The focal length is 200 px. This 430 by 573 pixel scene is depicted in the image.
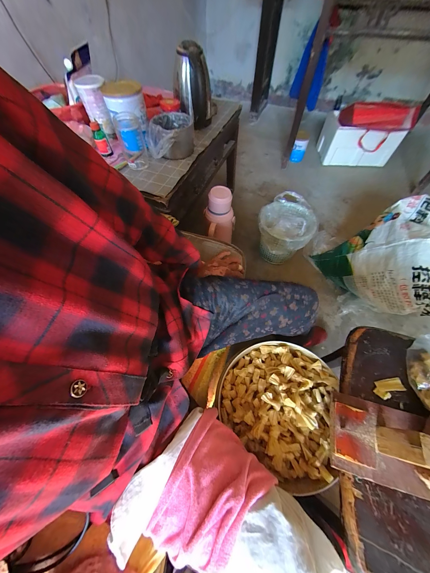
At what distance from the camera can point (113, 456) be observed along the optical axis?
241mm

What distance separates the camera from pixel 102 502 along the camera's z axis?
0.297 m

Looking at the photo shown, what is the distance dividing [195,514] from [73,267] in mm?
382

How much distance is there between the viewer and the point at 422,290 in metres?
0.629

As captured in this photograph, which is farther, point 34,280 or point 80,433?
point 80,433

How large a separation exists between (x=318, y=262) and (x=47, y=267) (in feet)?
3.659

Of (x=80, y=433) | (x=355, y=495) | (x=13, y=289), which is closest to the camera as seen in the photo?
(x=13, y=289)

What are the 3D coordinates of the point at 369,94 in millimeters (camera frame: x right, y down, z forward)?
(1404, -1747, 1836)

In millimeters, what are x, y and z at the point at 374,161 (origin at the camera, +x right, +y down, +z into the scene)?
(1165, -918, 1477)

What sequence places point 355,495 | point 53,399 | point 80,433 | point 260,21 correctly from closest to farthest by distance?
point 53,399 < point 80,433 < point 355,495 < point 260,21

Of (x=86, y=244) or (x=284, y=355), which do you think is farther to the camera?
(x=284, y=355)

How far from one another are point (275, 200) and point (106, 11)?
4.505 ft

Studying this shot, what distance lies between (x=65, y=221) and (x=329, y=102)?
268.9cm

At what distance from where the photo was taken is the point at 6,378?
0.154m

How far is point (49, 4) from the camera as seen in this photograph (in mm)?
860

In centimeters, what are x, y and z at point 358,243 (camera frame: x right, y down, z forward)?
(61.7, -18.6, 86.4)

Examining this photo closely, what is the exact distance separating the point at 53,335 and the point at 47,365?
0.086ft

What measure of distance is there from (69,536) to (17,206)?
50.0 cm

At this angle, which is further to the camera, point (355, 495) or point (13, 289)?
point (355, 495)

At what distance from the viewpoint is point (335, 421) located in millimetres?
360

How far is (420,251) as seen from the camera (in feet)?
2.111

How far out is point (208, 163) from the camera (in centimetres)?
84.0

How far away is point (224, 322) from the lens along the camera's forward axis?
1.482ft
